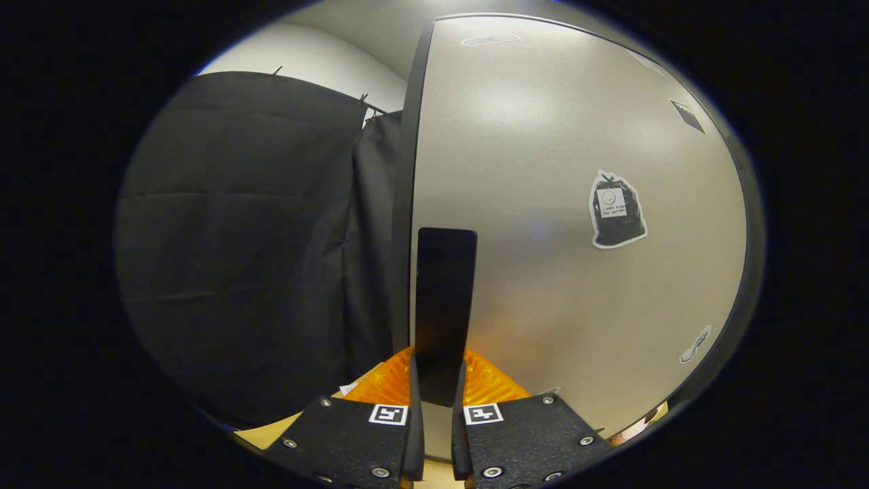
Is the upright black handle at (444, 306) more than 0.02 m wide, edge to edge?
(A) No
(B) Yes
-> (B) Yes
